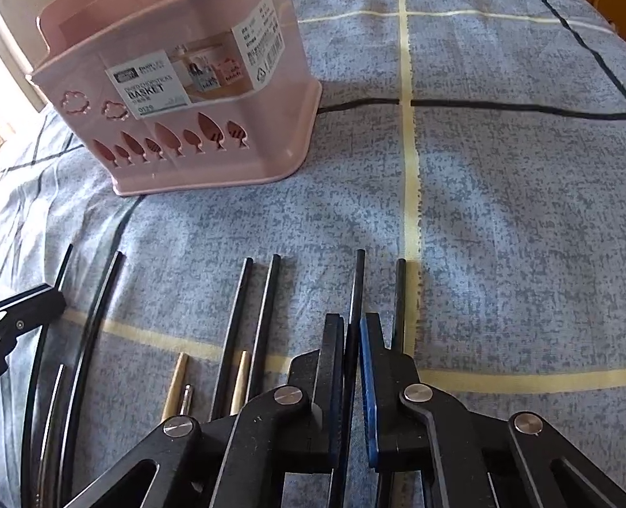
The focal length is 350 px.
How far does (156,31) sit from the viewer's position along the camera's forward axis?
0.376ft

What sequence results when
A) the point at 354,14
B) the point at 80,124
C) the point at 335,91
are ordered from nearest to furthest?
the point at 80,124 → the point at 335,91 → the point at 354,14

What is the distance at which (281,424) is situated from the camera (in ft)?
0.230

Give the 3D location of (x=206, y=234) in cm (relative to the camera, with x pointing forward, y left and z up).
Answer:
(17.7, 5.5, 1.0)

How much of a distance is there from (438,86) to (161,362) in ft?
0.715

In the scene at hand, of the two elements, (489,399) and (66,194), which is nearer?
(489,399)

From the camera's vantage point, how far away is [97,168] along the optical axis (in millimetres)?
245

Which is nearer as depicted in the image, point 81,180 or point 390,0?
point 81,180

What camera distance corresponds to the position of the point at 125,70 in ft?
0.436

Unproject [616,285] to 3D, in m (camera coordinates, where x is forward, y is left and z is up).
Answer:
(0.107, -0.125, -0.015)

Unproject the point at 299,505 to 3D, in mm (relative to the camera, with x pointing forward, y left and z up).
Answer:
(104, 7, -91)

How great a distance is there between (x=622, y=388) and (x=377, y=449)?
0.107 meters

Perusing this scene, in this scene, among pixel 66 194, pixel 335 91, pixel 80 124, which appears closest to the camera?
pixel 80 124

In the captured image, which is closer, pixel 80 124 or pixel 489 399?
pixel 489 399

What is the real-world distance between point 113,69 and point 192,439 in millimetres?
159

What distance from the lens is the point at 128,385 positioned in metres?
0.145

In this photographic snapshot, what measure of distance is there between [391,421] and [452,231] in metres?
0.095

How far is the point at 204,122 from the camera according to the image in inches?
6.39

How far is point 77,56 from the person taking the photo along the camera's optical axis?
0.404 ft

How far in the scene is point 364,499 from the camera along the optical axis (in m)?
0.100

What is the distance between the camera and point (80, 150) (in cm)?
27.1

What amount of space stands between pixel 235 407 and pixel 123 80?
0.154 m

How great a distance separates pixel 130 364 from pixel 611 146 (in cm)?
28.0
